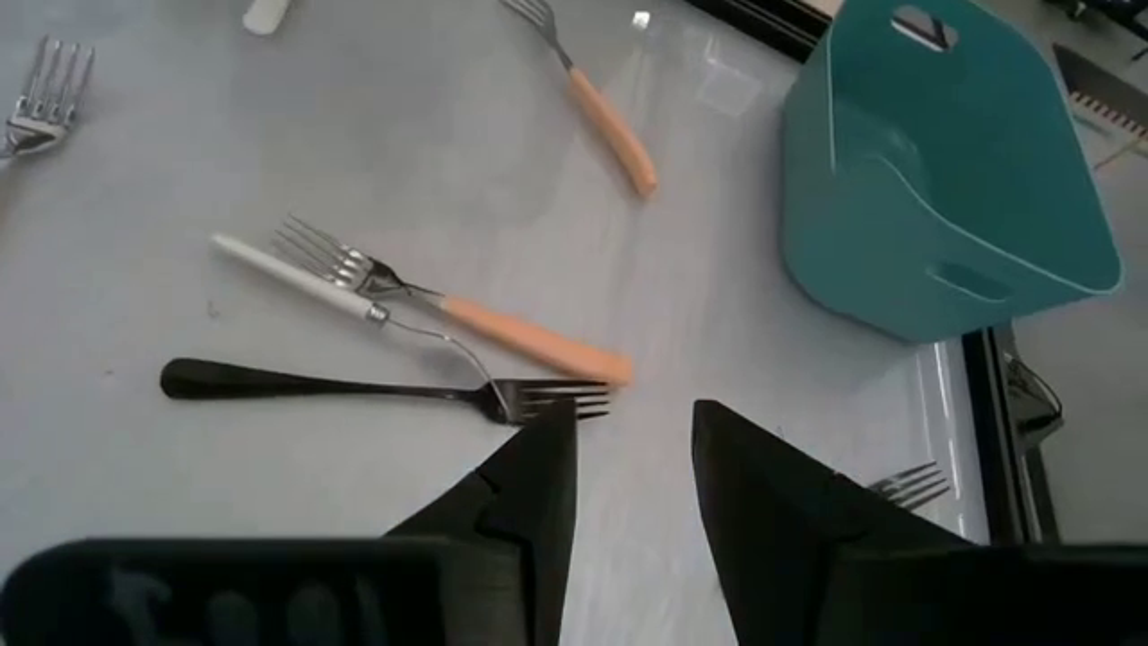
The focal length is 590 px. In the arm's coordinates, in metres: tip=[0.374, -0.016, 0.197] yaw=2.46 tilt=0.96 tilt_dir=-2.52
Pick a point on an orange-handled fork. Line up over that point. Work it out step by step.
Orange-handled fork: at (309, 244)
Going straight down, the gripper lands at: (452, 573)
Error right in the image ≈ -0.096 m
Error up in the image ≈ 0.155 m
Image right, in the arm's axes = (cos(yaw), sin(yaw)) = (cos(2.46), sin(2.46)) = (-0.777, 0.630)
Image up, in the arm's axes = (-sin(yaw), cos(yaw)) = (-0.630, -0.777)
Move = error right × image right + error up × image up = -0.096 × (-0.777, 0.630) + 0.155 × (-0.630, -0.777) = (-0.023, -0.181) m
Target = tip + move = (0.374, -0.016) + (-0.023, -0.181) = (0.351, -0.197) m
Length of the move = √((-0.023)² + (-0.181)²) = 0.182 m
Already lined up (within 0.02 m)? 0.182 ≥ 0.02, so no
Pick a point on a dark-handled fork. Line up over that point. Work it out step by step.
Dark-handled fork: at (910, 487)
Going straight down, the gripper lands at: (452, 573)
Error right in the image ≈ 0.295 m
Error up in the image ≈ 0.068 m
Image right, in the arm's axes = (cos(yaw), sin(yaw)) = (cos(2.46), sin(2.46)) = (-0.777, 0.630)
Image up, in the arm's axes = (-sin(yaw), cos(yaw)) = (-0.630, -0.777)
Move = error right × image right + error up × image up = 0.295 × (-0.777, 0.630) + 0.068 × (-0.630, -0.777) = (-0.272, 0.133) m
Target = tip + move = (0.374, -0.016) + (-0.272, 0.133) = (0.102, 0.117) m
Length of the move = √((-0.272)² + 0.133²) = 0.303 m
Already lined up (within 0.02 m)? 0.303 ≥ 0.02, so no
